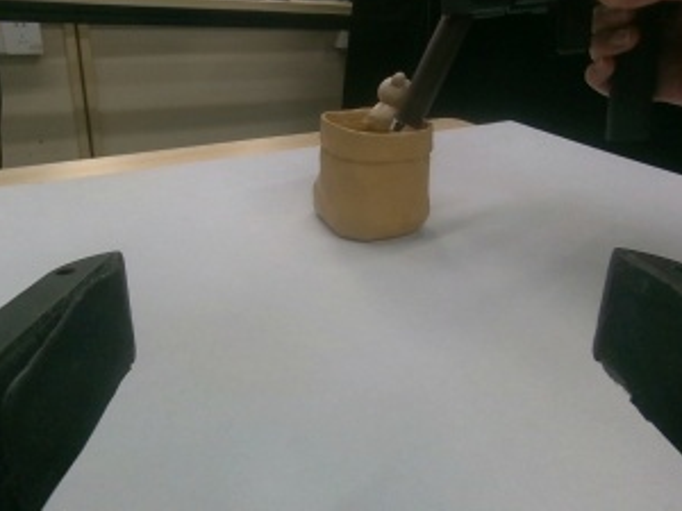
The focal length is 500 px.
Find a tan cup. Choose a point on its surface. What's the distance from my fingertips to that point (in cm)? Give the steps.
Where the fingertips would meet: pixel (356, 271), depth ~ 11.4 cm
Tan cup: pixel (371, 205), depth ~ 32.7 cm
Ahead = object depth - fingertip depth = 32.7 - 11.4 = 21.3 cm
Right of the fingertips ~ 2.8 cm
Down from the fingertips ~ -3.0 cm
Distance = sqrt(ahead**2 + right**2 + down**2) = sqrt(21.3**2 + 2.8**2 + (-3.0)**2) = 21.7 cm
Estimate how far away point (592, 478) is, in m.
0.19
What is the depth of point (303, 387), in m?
0.22
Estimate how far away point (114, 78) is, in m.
1.39
